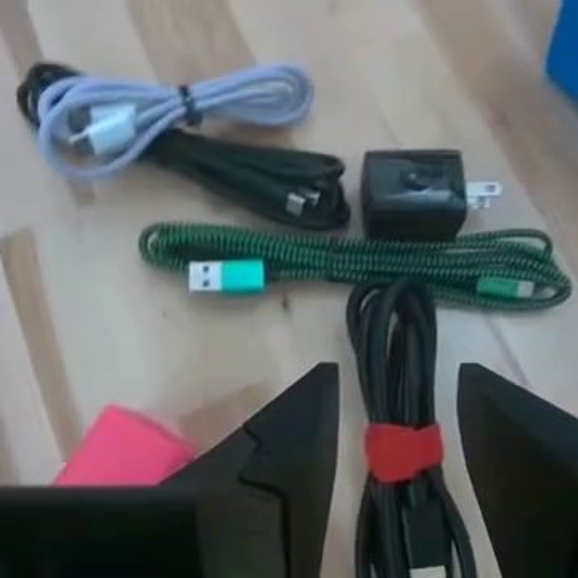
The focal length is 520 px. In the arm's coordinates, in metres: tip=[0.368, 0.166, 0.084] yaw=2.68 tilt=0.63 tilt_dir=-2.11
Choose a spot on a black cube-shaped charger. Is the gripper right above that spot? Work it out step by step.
Black cube-shaped charger: pixel (416, 193)
Going straight down, the gripper lands at: (366, 404)
Gap right in the picture ≈ 0.019 m
Gap up in the picture ≈ 0.080 m
Picture right, in the arm's axes = (cos(yaw), sin(yaw)) = (cos(2.68), sin(2.68)) = (-0.895, 0.445)
Picture up, in the arm's axes = (-sin(yaw), cos(yaw)) = (-0.445, -0.895)
Move = gap right · picture right + gap up · picture up = 0.019 · (-0.895, 0.445) + 0.080 · (-0.445, -0.895) = (-0.053, -0.063) m
New position = tip + move = (0.368, 0.166) + (-0.053, -0.063) = (0.315, 0.103) m
Length of the move = √((-0.053)² + (-0.063)²) = 0.082 m
Lined up (within 0.02 m)? 0.082 ≥ 0.02, so no
